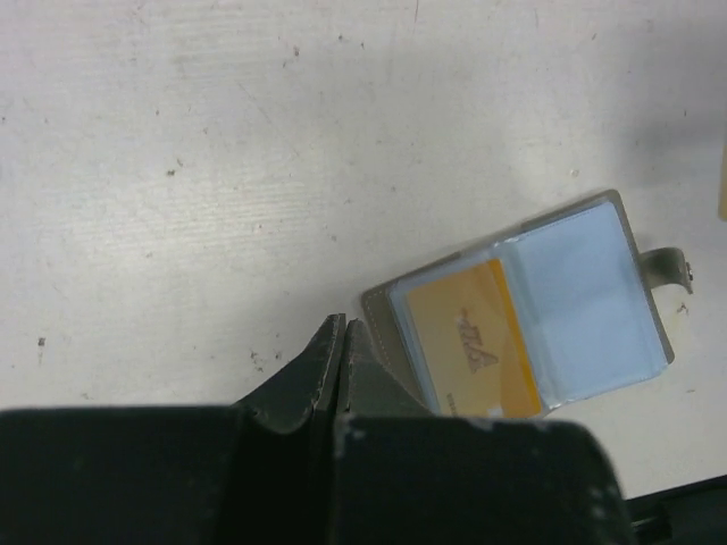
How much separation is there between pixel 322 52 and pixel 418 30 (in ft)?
0.173

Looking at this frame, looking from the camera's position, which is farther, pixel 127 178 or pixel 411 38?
pixel 411 38

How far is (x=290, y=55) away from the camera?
21.9 cm

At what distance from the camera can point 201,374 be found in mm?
216

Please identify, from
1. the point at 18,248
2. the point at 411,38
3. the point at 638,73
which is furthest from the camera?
the point at 638,73

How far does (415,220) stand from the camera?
23.2 cm

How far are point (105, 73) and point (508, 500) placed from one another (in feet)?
0.798

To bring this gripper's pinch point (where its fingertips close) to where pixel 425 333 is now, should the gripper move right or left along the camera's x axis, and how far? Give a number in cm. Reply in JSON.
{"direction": "right", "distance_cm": 3.8}

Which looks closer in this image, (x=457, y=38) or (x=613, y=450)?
(x=457, y=38)

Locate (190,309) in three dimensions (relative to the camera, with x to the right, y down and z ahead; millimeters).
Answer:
(-82, 15, 214)

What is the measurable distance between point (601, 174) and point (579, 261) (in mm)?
55

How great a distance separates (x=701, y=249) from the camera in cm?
26.4

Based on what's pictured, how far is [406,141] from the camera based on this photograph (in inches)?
9.08

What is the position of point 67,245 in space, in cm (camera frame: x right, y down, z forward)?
(-13.5, -1.5, 20.4)

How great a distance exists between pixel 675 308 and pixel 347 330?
232mm

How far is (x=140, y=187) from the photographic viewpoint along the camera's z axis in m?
0.209

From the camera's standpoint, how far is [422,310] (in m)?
0.229

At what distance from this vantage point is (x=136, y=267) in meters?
0.209

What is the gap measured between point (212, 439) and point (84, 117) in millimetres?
225

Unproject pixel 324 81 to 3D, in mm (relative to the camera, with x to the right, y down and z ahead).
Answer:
(-18, -98, 222)

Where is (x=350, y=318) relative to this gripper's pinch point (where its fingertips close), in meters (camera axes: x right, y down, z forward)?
(0.000, 0.004, 0.078)

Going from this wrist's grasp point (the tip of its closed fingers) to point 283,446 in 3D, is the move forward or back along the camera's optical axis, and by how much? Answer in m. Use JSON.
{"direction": "back", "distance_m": 0.107}

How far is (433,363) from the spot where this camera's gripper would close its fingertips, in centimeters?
9.3

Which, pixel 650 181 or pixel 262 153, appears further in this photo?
pixel 650 181

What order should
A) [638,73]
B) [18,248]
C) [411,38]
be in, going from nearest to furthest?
[18,248]
[411,38]
[638,73]

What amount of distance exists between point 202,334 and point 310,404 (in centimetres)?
15.3

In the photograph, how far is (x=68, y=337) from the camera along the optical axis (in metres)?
0.205
